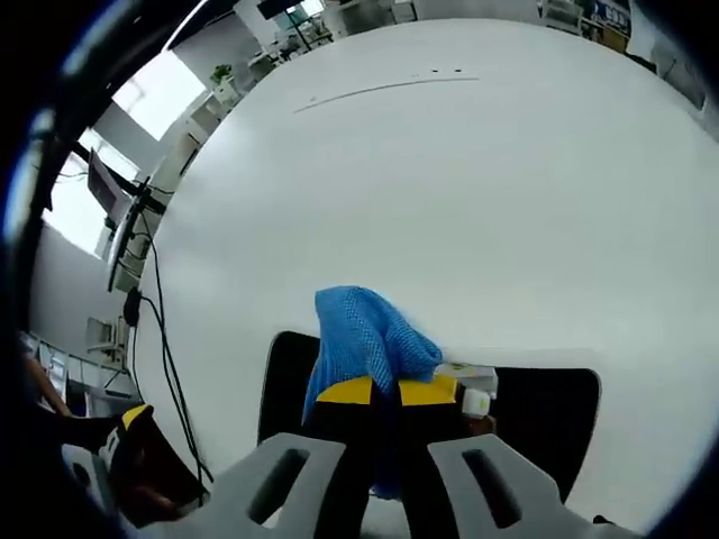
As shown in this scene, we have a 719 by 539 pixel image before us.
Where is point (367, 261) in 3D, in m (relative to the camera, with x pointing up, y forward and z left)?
(0.009, 0.171, 0.003)

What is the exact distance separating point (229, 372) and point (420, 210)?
22.3cm

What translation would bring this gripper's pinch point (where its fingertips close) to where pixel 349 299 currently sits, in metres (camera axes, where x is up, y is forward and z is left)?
(0.041, 0.003, 0.024)

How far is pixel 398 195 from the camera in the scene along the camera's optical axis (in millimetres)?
184

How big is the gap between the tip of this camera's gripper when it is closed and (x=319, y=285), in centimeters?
8.6

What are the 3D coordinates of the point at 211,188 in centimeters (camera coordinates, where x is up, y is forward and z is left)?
(15.5, 33.5, 29.0)

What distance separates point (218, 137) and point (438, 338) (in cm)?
71.5

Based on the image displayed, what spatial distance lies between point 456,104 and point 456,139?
7.2 centimetres

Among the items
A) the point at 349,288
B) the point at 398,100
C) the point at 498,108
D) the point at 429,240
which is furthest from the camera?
the point at 398,100

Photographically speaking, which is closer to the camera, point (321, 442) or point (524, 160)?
point (321, 442)

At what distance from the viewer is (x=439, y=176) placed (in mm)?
177

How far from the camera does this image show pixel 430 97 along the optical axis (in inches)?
8.91

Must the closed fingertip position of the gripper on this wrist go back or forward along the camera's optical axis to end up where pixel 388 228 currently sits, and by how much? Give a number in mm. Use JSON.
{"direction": "forward", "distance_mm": 48}

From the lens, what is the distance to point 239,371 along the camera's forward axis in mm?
178

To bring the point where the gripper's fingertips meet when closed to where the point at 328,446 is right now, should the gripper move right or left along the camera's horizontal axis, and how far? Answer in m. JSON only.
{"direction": "left", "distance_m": 0.024}

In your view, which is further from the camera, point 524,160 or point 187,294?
point 187,294

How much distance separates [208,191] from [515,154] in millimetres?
460

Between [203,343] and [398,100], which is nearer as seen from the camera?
[203,343]

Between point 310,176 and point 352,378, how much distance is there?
0.20 meters

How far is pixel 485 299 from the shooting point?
134mm

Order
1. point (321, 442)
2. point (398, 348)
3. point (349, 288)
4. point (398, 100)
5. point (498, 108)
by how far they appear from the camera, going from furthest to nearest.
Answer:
1. point (398, 100)
2. point (498, 108)
3. point (349, 288)
4. point (398, 348)
5. point (321, 442)

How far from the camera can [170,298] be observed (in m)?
0.27

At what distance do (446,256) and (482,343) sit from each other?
0.06 metres

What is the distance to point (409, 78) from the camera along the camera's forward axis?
26.2cm

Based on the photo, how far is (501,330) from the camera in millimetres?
124

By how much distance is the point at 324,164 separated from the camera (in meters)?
0.23

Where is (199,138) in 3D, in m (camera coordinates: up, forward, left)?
(2.402, 2.843, 3.070)
